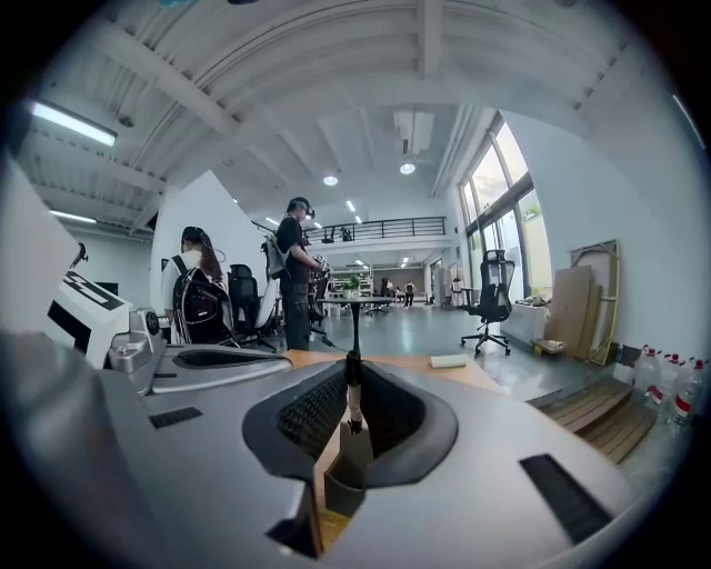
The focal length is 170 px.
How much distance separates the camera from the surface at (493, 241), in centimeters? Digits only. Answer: 344.8
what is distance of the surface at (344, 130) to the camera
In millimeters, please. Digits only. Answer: 3952
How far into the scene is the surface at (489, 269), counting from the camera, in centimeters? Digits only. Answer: 167.0
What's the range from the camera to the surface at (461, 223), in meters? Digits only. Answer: 4.731
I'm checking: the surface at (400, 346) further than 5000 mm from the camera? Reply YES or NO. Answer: NO
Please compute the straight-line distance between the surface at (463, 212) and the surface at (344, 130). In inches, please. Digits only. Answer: 177.7
